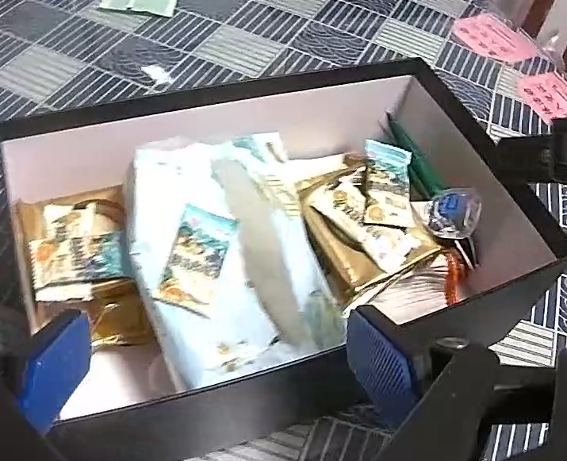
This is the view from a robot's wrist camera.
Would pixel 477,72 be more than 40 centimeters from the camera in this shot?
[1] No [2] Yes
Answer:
[2] Yes
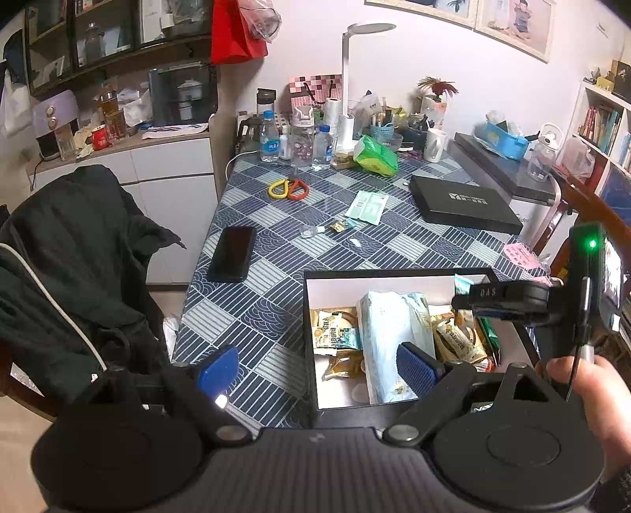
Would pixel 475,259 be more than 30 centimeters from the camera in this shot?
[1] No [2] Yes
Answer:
[2] Yes
